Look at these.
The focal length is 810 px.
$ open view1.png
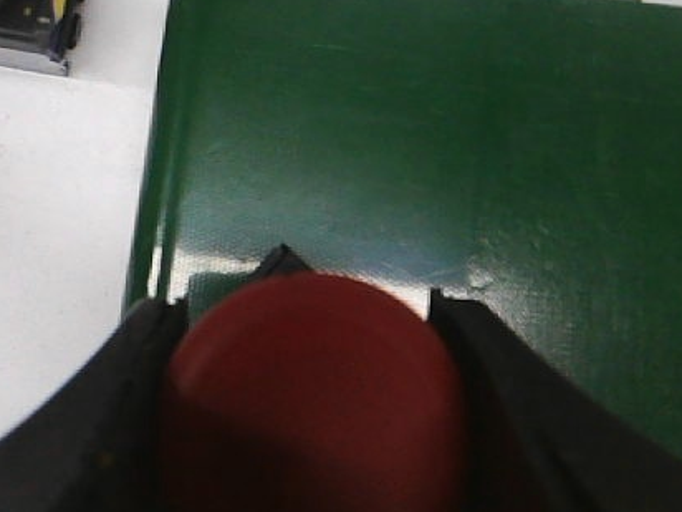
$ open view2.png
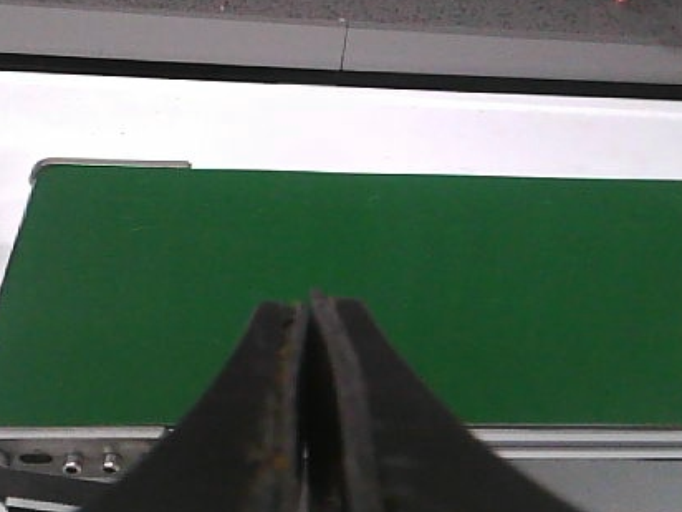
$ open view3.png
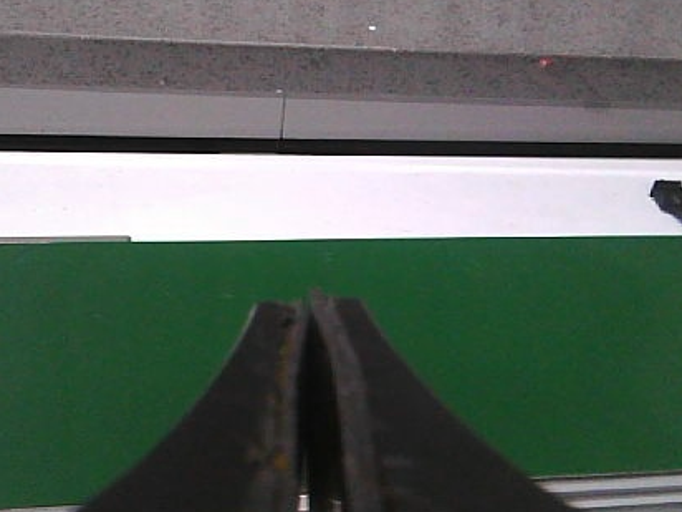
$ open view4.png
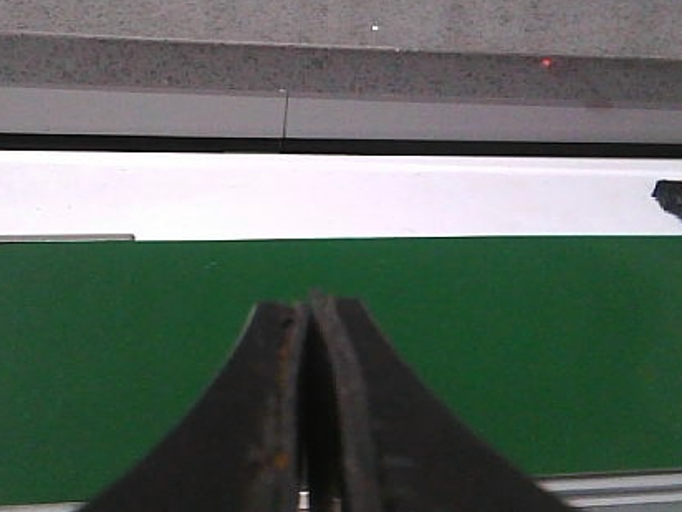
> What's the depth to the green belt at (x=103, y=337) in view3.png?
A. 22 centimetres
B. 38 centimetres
B
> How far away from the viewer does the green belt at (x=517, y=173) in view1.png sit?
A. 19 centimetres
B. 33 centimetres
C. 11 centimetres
A
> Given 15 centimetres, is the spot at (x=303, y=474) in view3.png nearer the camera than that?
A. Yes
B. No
A
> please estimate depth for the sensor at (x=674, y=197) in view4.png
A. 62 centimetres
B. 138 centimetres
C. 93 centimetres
A
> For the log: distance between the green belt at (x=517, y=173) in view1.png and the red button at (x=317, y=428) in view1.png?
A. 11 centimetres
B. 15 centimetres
A
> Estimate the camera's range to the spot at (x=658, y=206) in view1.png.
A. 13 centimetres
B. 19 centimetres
B
